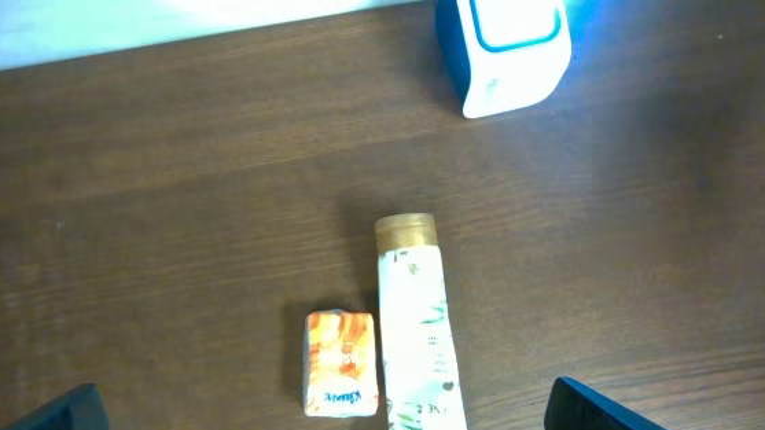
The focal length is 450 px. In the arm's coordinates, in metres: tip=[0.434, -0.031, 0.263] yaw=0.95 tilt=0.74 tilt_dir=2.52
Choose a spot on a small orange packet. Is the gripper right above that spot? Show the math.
Small orange packet: pixel (342, 393)
Going straight down, the gripper lands at: (328, 388)
Error right in the image ~ 0.010 m
Error up in the image ~ -0.004 m
Image right, in the arm's axes = (cos(yaw), sin(yaw)) = (cos(0.95), sin(0.95)) = (0.582, 0.813)
Image up, in the arm's axes = (-sin(yaw), cos(yaw)) = (-0.813, 0.582)
Move = error right * image right + error up * image up = 0.010 * (0.582, 0.813) + (-0.004) * (-0.813, 0.582) = (0.009, 0.006) m
New position = tip + move = (0.434, -0.031) + (0.009, 0.006) = (0.443, -0.025) m
Length of the move = sqrt(0.009**2 + 0.006**2) = 0.011 m
Lined up (within 0.02 m)? 0.011 < 0.02, so yes
